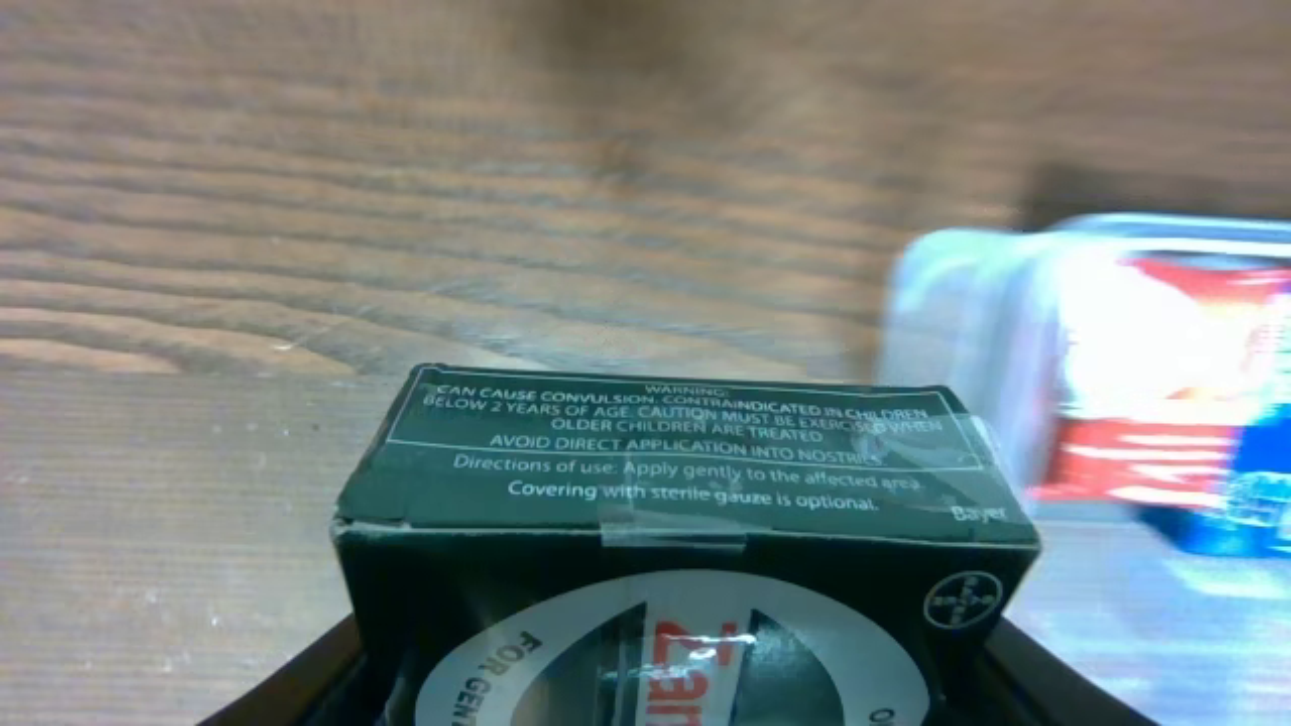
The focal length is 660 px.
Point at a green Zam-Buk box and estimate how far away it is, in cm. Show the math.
Pixel: (648, 551)
Edges: (337, 545), (1037, 545)
Apparent size = 1037 - 337 = 700 px
Actual size ≈ 6.2 cm
Depth = focal length * actual size / apparent size = 660 * 6.2 / 700 = 5.8 cm
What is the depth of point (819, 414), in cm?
7.2
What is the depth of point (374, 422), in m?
0.239
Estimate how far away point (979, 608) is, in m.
0.061
